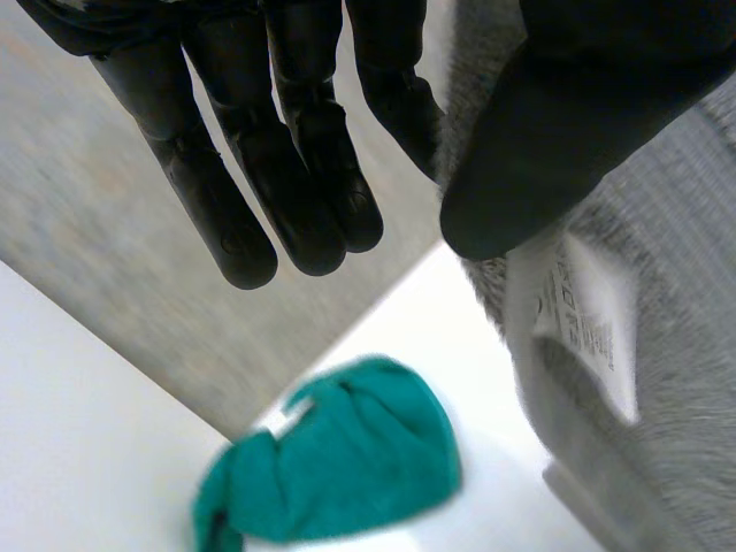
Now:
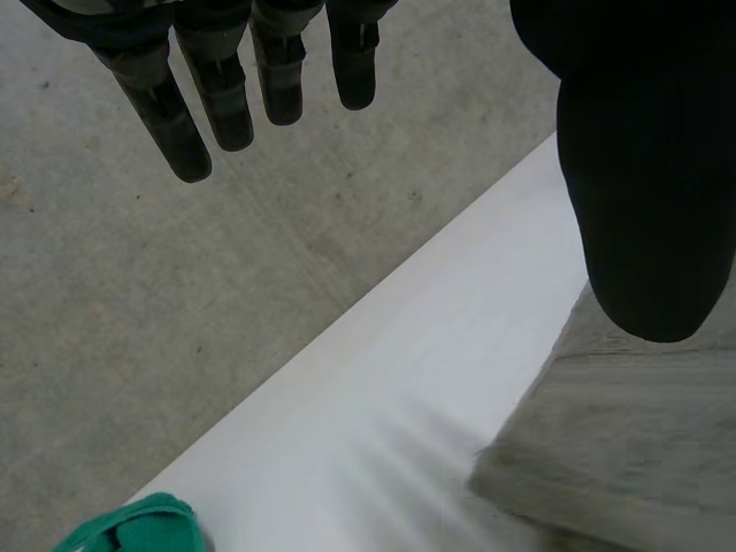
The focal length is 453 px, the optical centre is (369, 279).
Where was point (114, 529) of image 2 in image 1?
[344, 380]
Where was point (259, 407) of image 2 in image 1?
[412, 295]
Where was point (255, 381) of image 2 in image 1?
[397, 275]
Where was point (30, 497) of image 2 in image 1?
[231, 372]
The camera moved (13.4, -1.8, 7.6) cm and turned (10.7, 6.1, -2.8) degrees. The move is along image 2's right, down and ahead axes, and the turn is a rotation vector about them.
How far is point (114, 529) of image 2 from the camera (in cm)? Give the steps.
Same point in image 1: (344, 380)
Lens distortion: small
With the camera's turn undone = (344, 380) rotated by (-10.7, -6.1, 2.8) degrees = (284, 473)
Shift in x = 284 - 114 = 170 px
Pixels from centre = 284 - 369 = -85 px
Depth = (focal length * move right - pixels from centre * move ahead) / shift = (453 * 13.4 - (-85) * 7.6) / 170 = (6070.2 - (-646)) / 170 = 6716.2 / 170 = 39.5 cm
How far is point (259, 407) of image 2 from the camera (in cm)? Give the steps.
Same point in image 1: (412, 295)
Lens distortion: small
With the camera's turn undone = (412, 295) rotated by (-10.7, -6.1, 2.8) degrees = (361, 382)
Shift in x = 361 - 259 = 102 px
Pixels from centre = 361 - 369 = -8 px
Depth = (focal length * move right - pixels from centre * move ahead) / shift = (453 * 13.4 - (-8) * 7.6) / 102 = (6070.2 - (-60.8)) / 102 = 6131 / 102 = 60.1 cm
